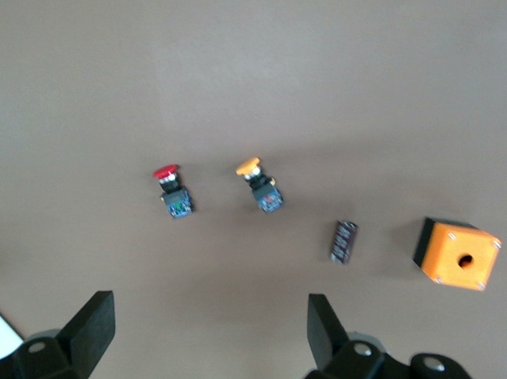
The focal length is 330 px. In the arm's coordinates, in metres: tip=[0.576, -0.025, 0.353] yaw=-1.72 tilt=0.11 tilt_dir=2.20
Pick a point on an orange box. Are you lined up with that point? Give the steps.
Orange box: pixel (457, 253)
Spot straight below the gripper: (243, 179)
Error right in the picture ≈ 0.296 m
Error up in the picture ≈ -0.096 m
Picture right, in the arm's axes = (cos(yaw), sin(yaw)) = (cos(-1.72), sin(-1.72)) = (-0.149, -0.989)
Picture up, in the arm's axes = (-sin(yaw), cos(yaw)) = (0.989, -0.149)
Move = error right × picture right + error up × picture up = 0.296 × (-0.149, -0.989) + (-0.096) × (0.989, -0.149) = (-0.139, -0.278) m
Target = tip + move = (0.576, -0.025) + (-0.139, -0.278) = (0.437, -0.303) m
Length of the move = √((-0.139)² + (-0.278)²) = 0.311 m
Lined up (within 0.02 m)? 0.311 ≥ 0.02, so no
